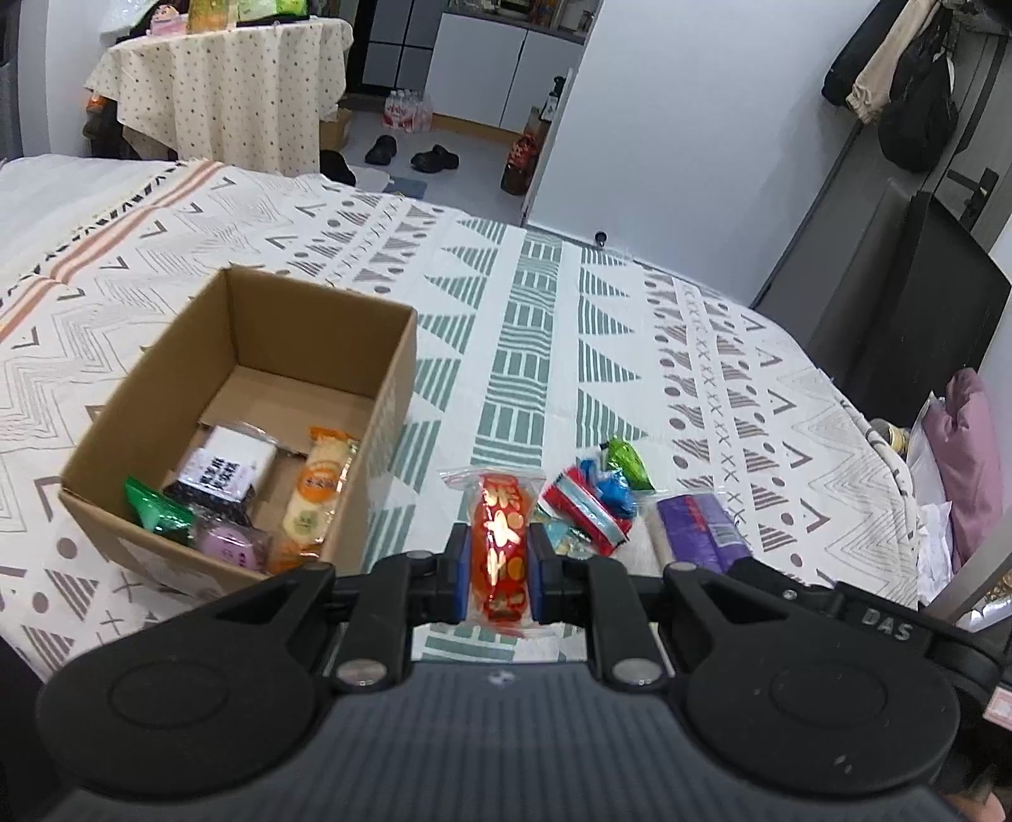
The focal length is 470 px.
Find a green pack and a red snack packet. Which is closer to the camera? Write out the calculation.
Green pack: pixel (627, 464), depth ≈ 35.7 cm
Red snack packet: pixel (499, 537), depth ≈ 13.3 cm
Comparison: 13.3 < 35.7
Closer to the camera: red snack packet
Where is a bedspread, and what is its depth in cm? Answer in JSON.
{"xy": [537, 329], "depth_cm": 49.1}
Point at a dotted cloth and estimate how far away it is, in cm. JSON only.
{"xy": [222, 82], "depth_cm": 57.4}
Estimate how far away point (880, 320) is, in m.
0.554
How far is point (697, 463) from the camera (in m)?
0.415
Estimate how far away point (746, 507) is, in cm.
39.1
